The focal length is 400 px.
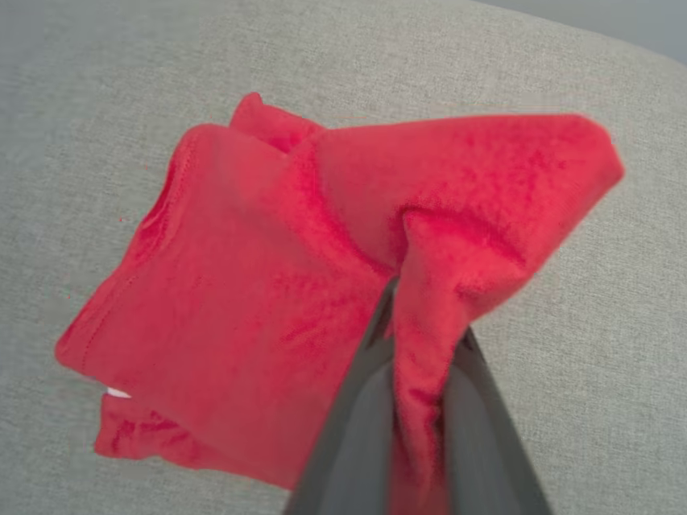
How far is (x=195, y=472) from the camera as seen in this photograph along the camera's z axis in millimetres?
210

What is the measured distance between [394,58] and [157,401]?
257 millimetres

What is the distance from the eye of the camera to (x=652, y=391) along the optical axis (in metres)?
0.21

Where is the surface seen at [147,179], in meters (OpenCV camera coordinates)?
(-0.114, -0.046, 0.250)

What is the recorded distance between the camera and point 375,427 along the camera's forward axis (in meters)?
0.07

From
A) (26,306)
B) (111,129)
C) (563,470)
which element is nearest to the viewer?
(563,470)

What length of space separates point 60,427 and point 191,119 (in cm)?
18.5

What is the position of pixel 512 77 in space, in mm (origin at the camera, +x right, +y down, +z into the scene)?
(125, -134, 276)

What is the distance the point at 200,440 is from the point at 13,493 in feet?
0.36

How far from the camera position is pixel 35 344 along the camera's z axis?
0.23m

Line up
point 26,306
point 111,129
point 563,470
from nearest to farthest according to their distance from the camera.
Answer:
point 563,470 → point 26,306 → point 111,129

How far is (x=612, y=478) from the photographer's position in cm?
19.8

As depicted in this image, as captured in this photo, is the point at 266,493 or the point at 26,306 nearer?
the point at 266,493

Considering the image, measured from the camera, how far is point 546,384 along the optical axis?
0.694 feet

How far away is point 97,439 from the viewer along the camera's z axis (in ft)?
0.69

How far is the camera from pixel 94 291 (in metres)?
0.23

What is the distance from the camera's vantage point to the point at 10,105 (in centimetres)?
26.9

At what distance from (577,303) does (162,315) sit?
0.23m

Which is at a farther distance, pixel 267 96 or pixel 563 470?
pixel 267 96

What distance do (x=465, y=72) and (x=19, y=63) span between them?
30.0 cm

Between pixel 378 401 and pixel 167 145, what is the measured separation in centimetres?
23.8

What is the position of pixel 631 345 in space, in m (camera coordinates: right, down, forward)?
(0.174, 0.054, 0.217)

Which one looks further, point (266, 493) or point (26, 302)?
point (26, 302)
